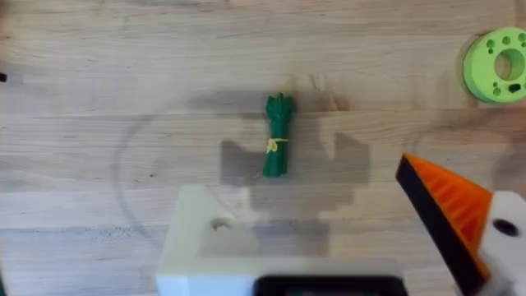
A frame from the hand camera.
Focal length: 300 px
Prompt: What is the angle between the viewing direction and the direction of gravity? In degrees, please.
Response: 5°

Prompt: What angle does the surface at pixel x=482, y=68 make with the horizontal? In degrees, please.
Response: 4°

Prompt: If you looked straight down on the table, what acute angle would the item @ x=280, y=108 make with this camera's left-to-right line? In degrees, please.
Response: 87°

